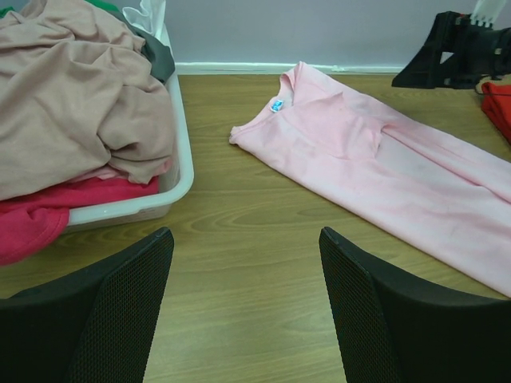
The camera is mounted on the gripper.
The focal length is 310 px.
Input: how far ahead of the gripper tips is the white plastic basket seen at (x=176, y=181) along its axis
Output: 154 mm
Input: lateral delta fingertips to the white plastic basket seen at (x=176, y=181)
Output: 84 mm to the left
